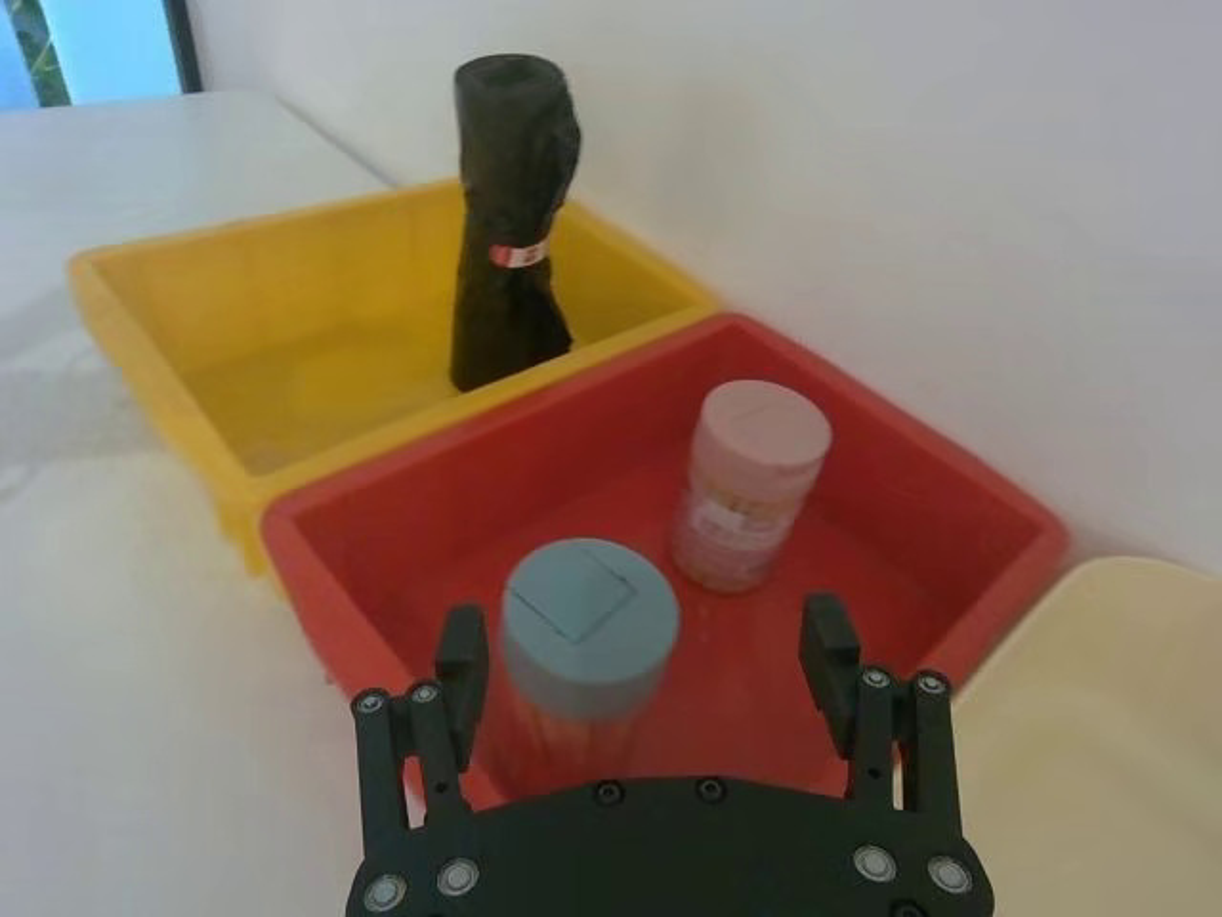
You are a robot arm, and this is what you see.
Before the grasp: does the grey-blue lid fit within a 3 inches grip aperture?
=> Yes.
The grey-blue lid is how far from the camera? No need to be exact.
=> About 8 inches.
